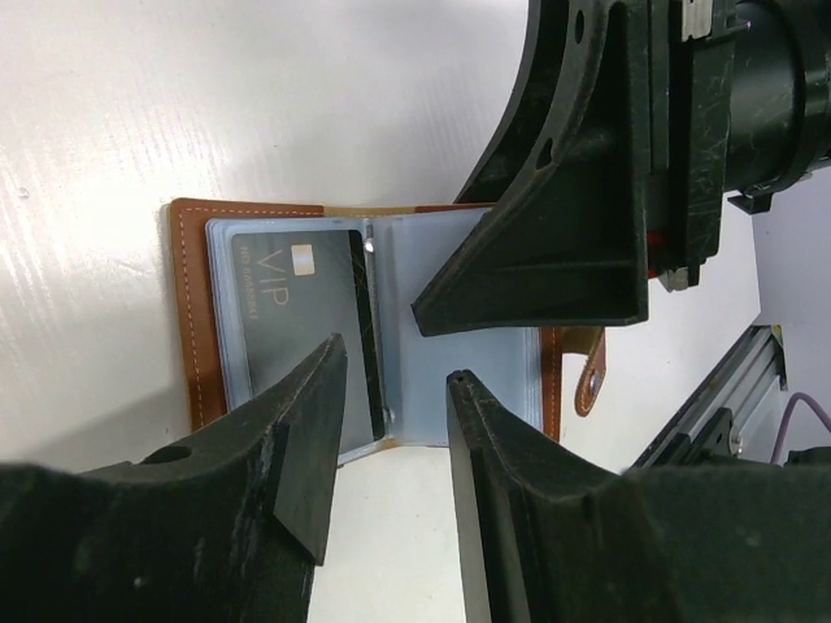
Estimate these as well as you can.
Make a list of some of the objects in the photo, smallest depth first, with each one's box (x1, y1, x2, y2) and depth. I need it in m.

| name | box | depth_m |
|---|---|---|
| brown leather wallet | [169, 199, 605, 440] | 0.166 |
| black VIP card | [231, 230, 384, 452] | 0.185 |

